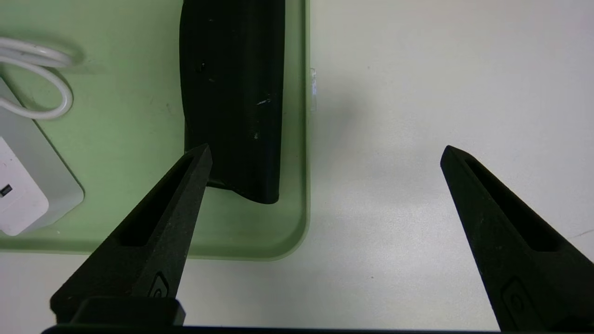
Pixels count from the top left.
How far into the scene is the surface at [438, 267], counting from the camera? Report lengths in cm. Somewhere near 22.7 centimetres.
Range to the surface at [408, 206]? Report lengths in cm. Estimated at 22.3 centimetres.
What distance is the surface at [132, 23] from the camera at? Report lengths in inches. Around 8.7 inches.
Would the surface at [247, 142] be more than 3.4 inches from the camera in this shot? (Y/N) Y
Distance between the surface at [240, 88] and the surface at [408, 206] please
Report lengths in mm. Somewhere around 145 millimetres.
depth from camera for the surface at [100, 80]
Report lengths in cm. Close to 22.8 centimetres.
